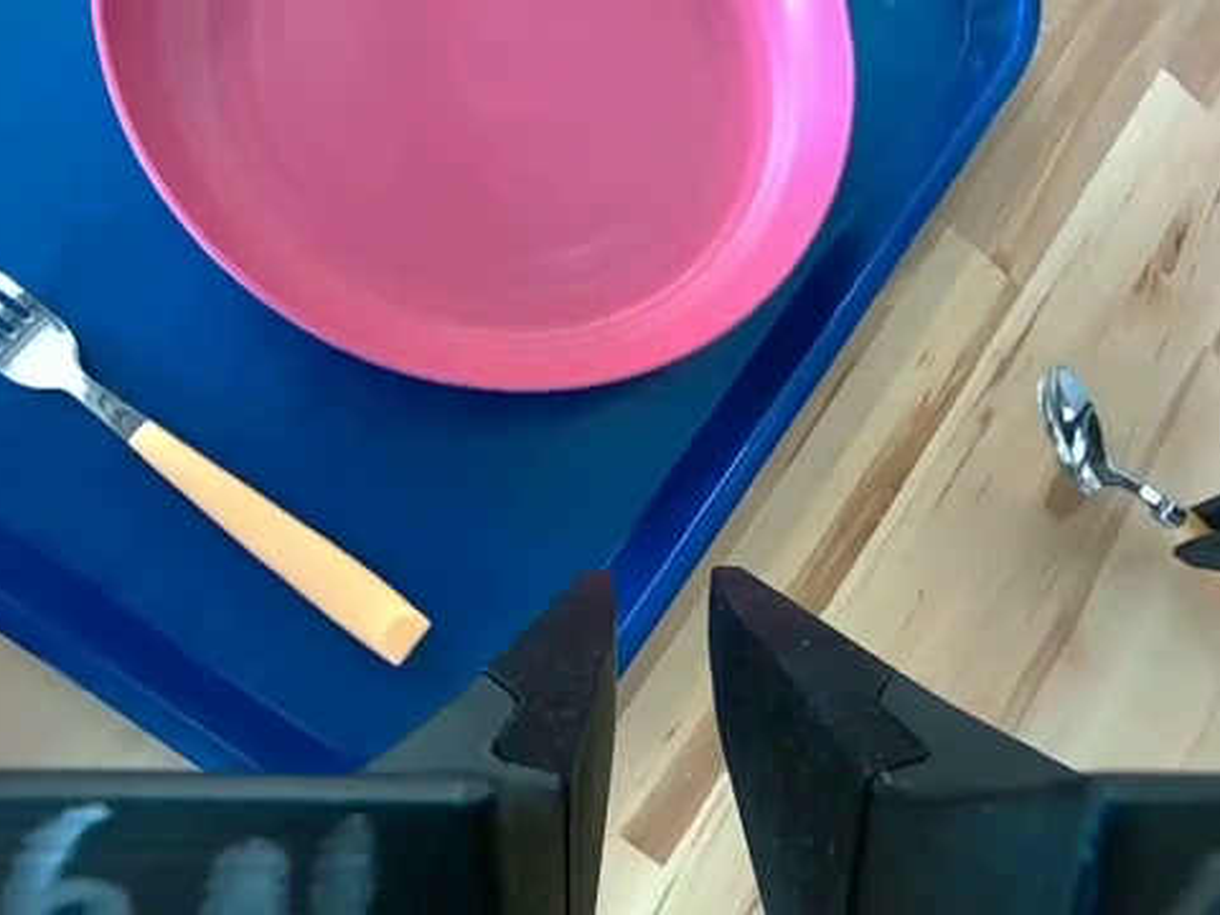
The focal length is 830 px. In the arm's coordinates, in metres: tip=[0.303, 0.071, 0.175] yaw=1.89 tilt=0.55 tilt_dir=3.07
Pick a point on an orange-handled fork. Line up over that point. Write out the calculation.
Orange-handled fork: at (133, 435)
Spot straight below the gripper: (509, 600)
Error right in the image ≈ -0.120 m
Error up in the image ≈ 0.051 m
Image right, in the arm's axes = (cos(yaw), sin(yaw)) = (cos(1.89), sin(1.89)) = (-0.314, 0.949)
Image up, in the arm's axes = (-sin(yaw), cos(yaw)) = (-0.949, -0.314)
Move = error right · image right + error up · image up = -0.120 · (-0.314, 0.949) + 0.051 · (-0.949, -0.314) = (-0.011, -0.130) m
Target = tip + move = (0.303, 0.071) + (-0.011, -0.130) = (0.292, -0.059) m
Distance to move = √((-0.011)² + (-0.130)²) = 0.130 m
Lined up to begin with (within 0.02 m)? 0.130 ≥ 0.02, so no
